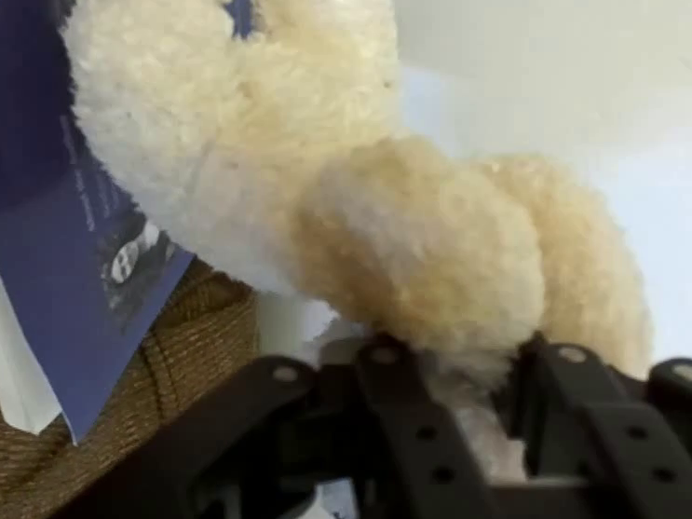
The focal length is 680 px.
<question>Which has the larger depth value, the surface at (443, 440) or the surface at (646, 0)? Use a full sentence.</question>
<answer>Of the surface at (443, 440) and the surface at (646, 0), the camera is farther from the surface at (646, 0).</answer>
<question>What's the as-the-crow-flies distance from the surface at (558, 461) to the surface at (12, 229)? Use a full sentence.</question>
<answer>The surface at (558, 461) and the surface at (12, 229) are 15.1 centimetres apart.</answer>
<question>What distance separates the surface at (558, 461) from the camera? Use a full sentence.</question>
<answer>The distance between the lens and the surface at (558, 461) is 11.3 centimetres.</answer>
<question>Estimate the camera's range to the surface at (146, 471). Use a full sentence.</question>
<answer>In camera coordinates, the surface at (146, 471) has a depth of 9.3 centimetres.</answer>
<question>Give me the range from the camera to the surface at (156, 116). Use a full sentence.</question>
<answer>The scene depth at the surface at (156, 116) is 13.9 centimetres.</answer>
